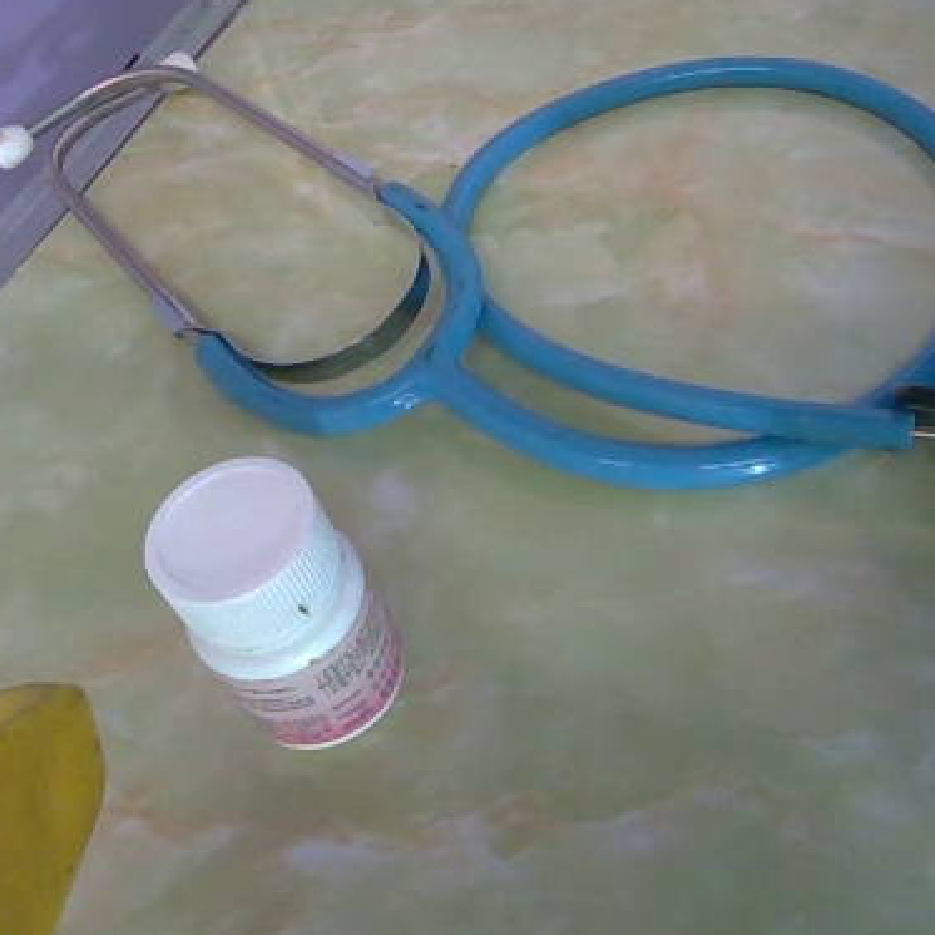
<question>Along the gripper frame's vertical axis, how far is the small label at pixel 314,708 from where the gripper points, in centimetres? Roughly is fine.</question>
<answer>Move the gripper 5 centimetres down.</answer>
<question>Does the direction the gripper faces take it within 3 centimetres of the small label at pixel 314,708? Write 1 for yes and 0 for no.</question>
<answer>0</answer>
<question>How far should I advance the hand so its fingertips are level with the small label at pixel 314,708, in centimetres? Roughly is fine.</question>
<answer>Something like 4 centimetres.</answer>
